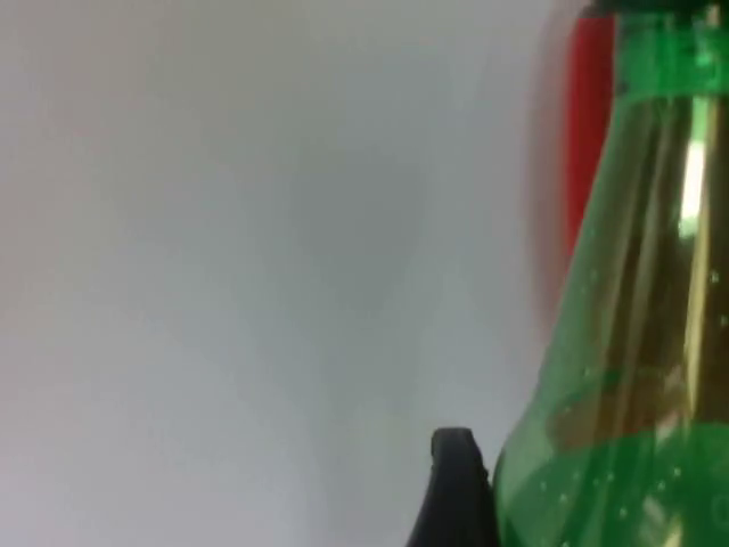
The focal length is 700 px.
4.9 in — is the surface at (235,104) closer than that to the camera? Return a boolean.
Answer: False
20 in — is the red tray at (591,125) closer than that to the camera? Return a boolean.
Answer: True
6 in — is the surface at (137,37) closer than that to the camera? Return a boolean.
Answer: False
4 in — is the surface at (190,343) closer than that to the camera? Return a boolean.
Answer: False
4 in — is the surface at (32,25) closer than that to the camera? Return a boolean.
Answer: False
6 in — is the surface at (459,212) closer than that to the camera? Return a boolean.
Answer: False
